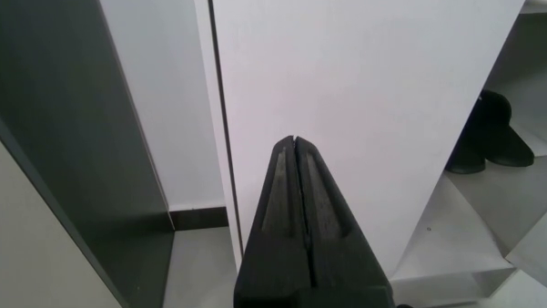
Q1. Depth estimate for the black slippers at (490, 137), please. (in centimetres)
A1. 43.8 centimetres

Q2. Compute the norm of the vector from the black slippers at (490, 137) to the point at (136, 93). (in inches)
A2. 22.1 inches

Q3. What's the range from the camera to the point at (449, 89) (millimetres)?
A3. 271 millimetres

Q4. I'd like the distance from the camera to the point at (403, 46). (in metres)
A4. 0.240 metres

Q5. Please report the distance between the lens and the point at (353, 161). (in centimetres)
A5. 31.2 centimetres

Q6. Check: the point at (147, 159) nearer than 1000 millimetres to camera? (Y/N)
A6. Y

